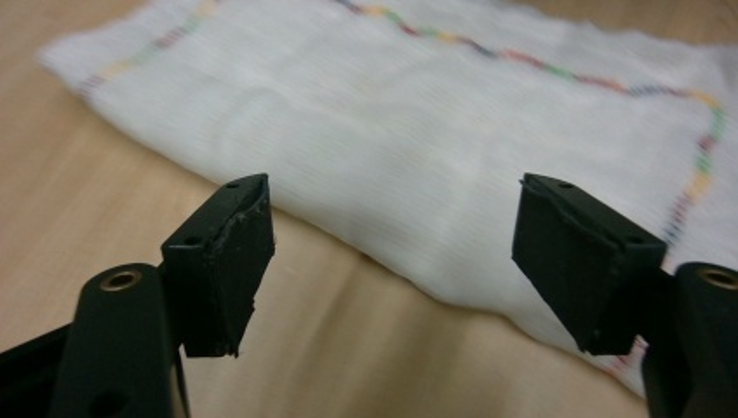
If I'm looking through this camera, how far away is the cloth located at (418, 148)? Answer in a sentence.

From the viewpoint of this photo, the cloth located at (418, 148) is 15.9 centimeters away.

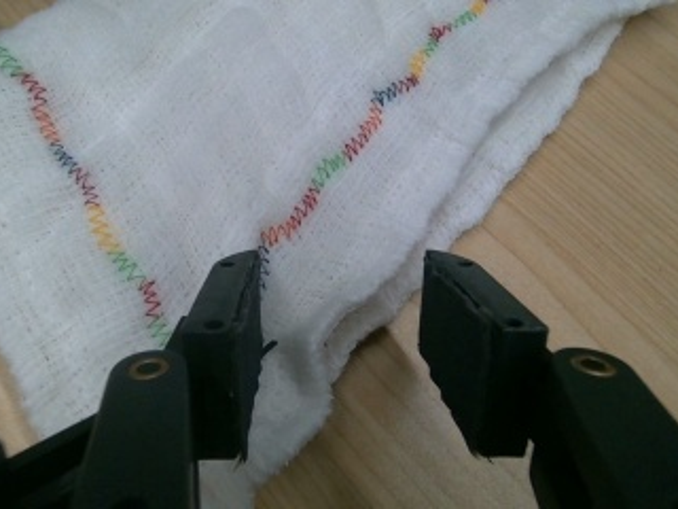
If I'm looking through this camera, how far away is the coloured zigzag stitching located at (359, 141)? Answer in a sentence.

From the viewpoint of this photo, the coloured zigzag stitching located at (359, 141) is 12.3 centimeters away.

